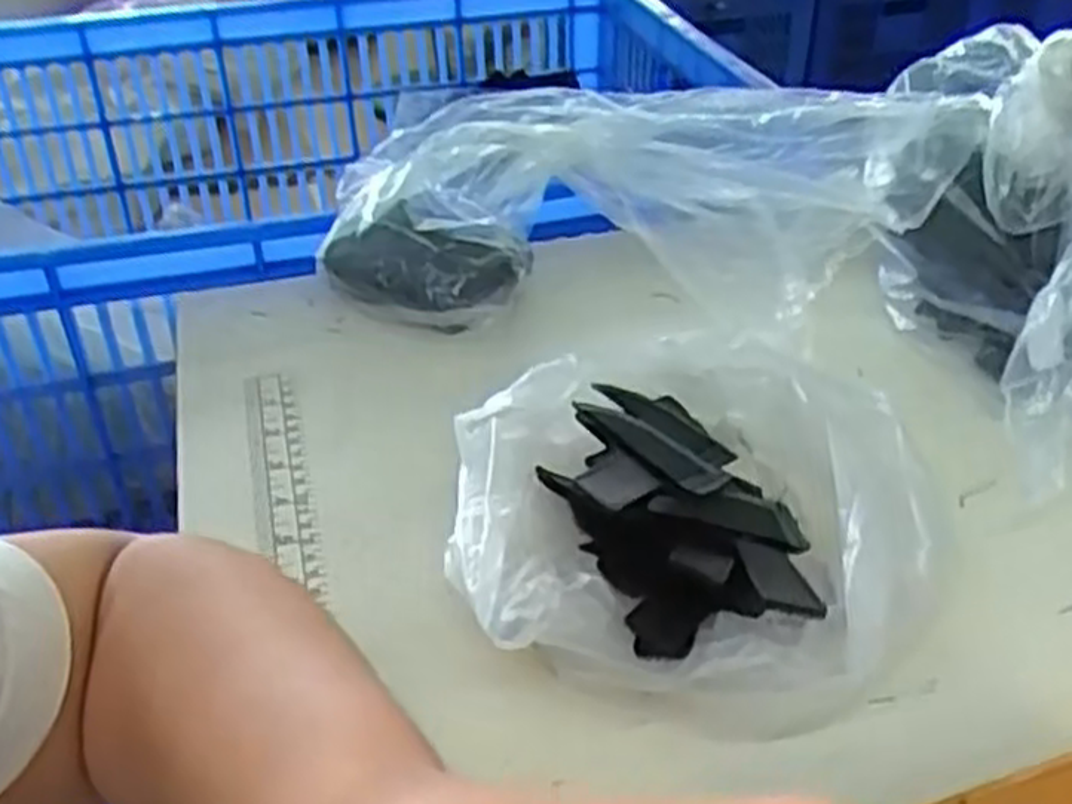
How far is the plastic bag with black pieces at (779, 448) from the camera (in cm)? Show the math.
Edges: (448, 542), (949, 542)
Actual span ~ 19.3 cm
Span in the image = 949 - 448 = 501 px
Focal length ~ 1070 px
Depth = focal length * actual span / span in the image = 1070 * 19.3 / 501 = 41.2 cm
